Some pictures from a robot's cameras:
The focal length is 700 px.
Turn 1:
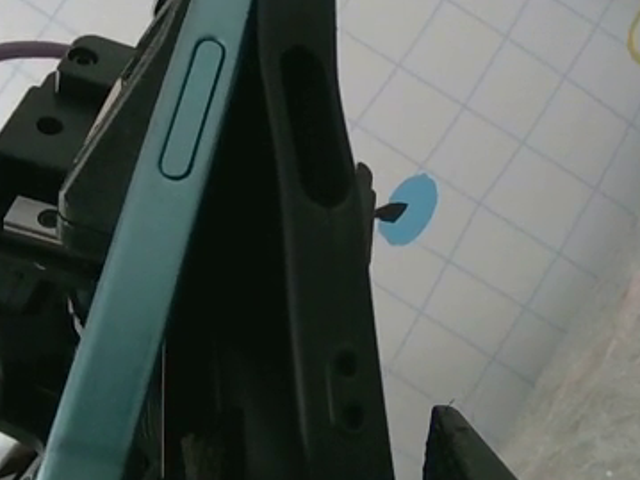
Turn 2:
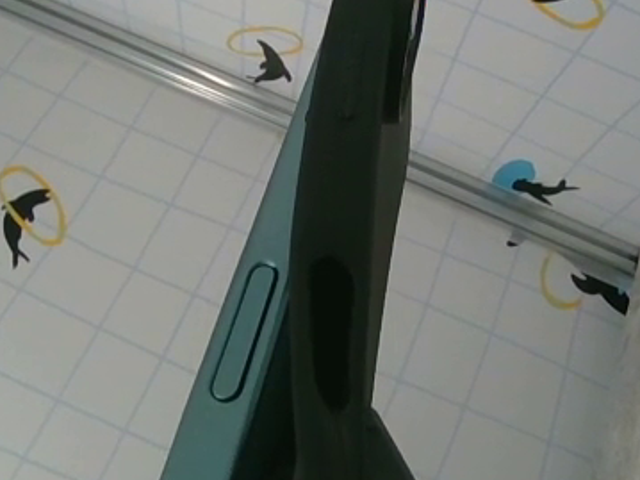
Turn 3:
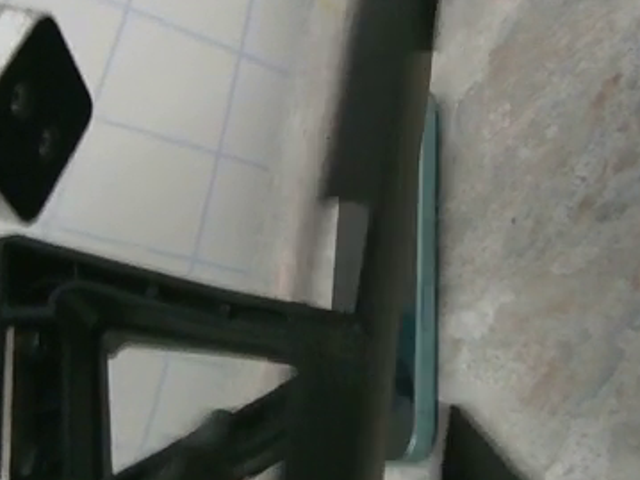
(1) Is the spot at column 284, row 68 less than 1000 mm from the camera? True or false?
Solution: true
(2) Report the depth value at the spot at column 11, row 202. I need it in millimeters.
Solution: 167
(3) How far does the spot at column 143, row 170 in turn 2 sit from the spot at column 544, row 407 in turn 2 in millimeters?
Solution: 537
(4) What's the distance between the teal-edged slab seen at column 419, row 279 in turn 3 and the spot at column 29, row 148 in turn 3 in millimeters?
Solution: 138
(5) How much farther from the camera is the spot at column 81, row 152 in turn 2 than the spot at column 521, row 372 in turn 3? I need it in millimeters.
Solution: 633
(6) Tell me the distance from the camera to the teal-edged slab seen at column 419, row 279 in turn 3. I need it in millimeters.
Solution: 250
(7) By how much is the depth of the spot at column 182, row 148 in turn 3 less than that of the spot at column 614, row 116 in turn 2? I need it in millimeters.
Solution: 136
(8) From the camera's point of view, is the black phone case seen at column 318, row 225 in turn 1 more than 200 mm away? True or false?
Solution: false
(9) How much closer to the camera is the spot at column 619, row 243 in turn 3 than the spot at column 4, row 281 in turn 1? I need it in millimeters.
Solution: 53
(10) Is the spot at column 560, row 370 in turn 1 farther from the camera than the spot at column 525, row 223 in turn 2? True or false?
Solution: false
